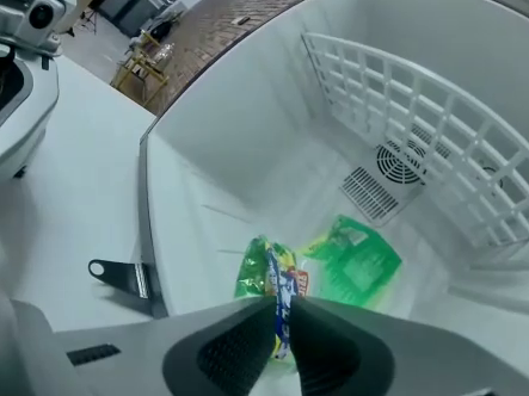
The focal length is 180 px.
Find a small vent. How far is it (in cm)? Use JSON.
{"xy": [362, 189], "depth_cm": 26.4}
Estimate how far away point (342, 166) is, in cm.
28.7
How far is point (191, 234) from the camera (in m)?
0.155
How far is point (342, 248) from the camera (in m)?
0.205
